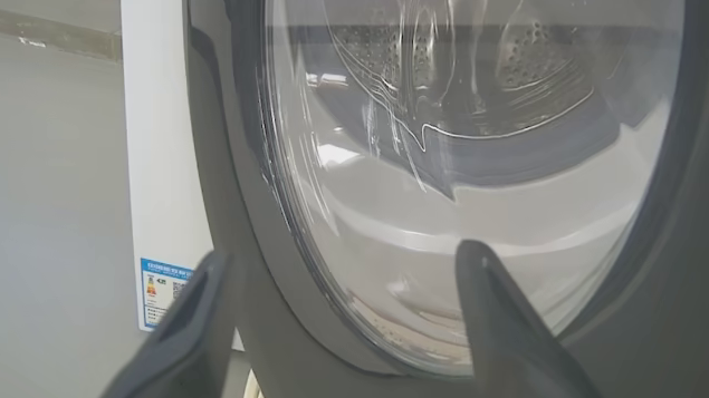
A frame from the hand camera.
Where along the depth axis is pixel (123, 231), counting from the camera in mm? No need to be exact. 797
What distance separates pixel (150, 97) from the camera in mm? No need to be exact. 470
How far off is pixel (162, 21) from whoever took this picture in mm? No need to be exact. 432
Would pixel (139, 231) be farther from the viewpoint than pixel (75, 29)? True or false? False
So how far away from us is pixel (179, 236) in this picture in mm? No need to be exact. 552
does pixel (101, 239) exceed 500 millimeters in distance from the camera
True or false? True
dist pixel (75, 29) to pixel (150, 97) in mm? No need to be exact. 918
